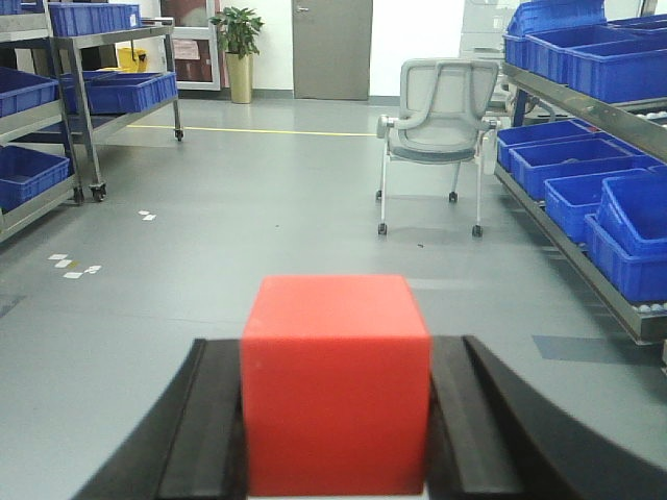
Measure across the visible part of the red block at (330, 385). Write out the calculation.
True span ≈ 3.2 cm
Edge pixels: (243, 385), (428, 385)
Span in pixels = 428 − 243 = 185 px
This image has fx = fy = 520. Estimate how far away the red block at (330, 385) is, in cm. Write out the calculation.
Distance from the camera = focal length × true span / span in pixels = 520 × 3.2 / 185 = 9.0 cm
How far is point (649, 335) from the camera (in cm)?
153.8
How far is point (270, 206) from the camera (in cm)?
284.8
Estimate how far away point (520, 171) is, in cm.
253.3
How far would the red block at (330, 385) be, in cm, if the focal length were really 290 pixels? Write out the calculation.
Distance from the camera = focal length × true span / span in pixels = 290 × 3.2 / 185 = 5.0 cm
